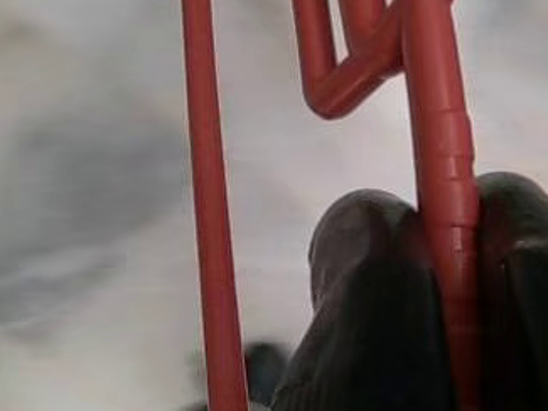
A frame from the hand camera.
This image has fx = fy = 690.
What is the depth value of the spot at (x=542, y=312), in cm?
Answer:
6.1 cm
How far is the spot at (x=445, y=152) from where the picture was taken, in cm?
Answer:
8.1 cm
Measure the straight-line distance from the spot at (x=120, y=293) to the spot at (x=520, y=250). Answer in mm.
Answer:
579 mm
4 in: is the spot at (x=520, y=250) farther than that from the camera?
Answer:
nope
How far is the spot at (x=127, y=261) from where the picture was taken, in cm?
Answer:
62.1 cm
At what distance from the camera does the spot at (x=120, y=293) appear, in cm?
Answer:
62.0 cm
